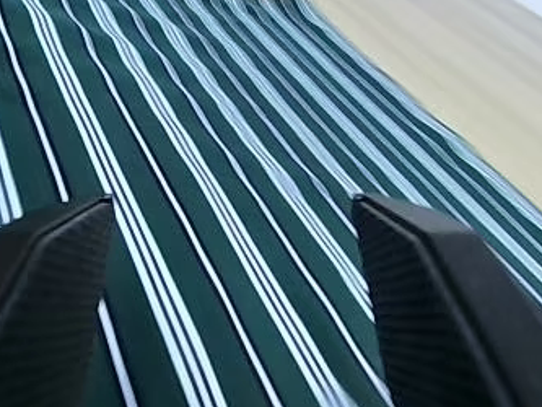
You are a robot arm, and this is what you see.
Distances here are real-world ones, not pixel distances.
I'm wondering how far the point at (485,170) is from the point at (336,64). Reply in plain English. I get 121 millimeters.
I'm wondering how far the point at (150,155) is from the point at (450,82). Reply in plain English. I get 281 millimeters.
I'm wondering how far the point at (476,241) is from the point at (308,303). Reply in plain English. I get 116 millimeters.
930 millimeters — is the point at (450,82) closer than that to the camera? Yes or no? yes
